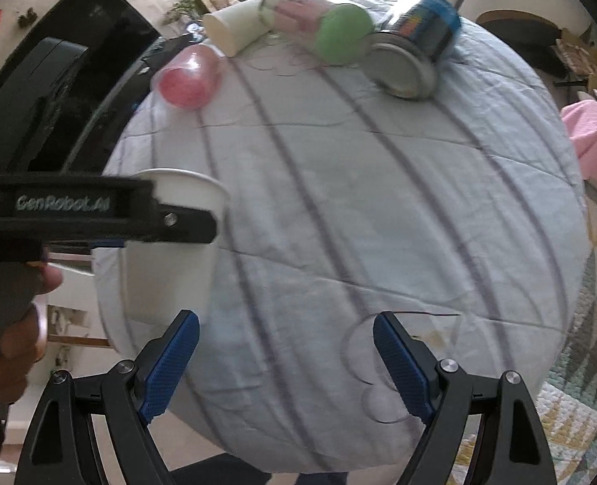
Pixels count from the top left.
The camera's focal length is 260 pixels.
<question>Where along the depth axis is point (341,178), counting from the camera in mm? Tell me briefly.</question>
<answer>161 millimeters from the camera.</answer>
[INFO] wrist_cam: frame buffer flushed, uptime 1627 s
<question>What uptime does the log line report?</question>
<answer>1627 s</answer>
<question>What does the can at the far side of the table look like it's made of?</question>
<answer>Metal</answer>
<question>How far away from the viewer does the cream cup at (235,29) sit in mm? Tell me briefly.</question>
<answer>The cream cup at (235,29) sits about 210 millimeters away.</answer>
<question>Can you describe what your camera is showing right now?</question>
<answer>A round table covered with a pale, dark-striped cloth holds several cups and a can, with gripper fingers in the foreground and a hand holding another black device at the left.</answer>
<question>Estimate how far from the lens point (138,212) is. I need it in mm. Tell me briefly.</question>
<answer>It's roughly 75 millimeters from the lens.</answer>
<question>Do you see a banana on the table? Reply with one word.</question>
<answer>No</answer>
